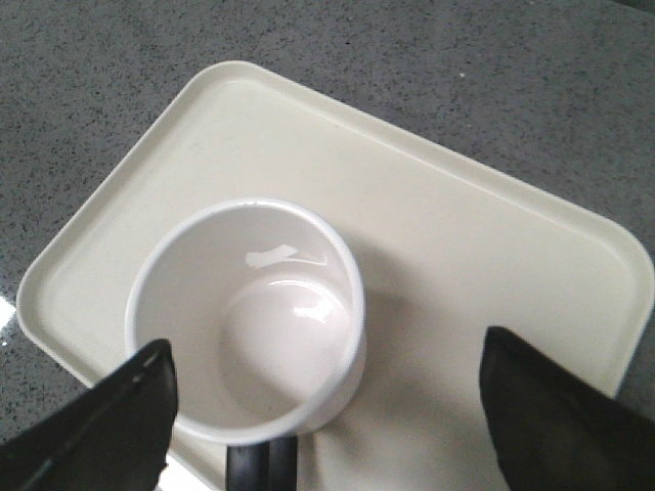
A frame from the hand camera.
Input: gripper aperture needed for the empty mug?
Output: Approx. 9.8 cm
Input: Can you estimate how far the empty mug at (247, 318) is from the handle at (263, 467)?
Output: Approx. 9.1 cm
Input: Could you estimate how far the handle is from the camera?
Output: Approx. 20.6 cm
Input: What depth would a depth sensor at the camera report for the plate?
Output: Approx. 28.0 cm
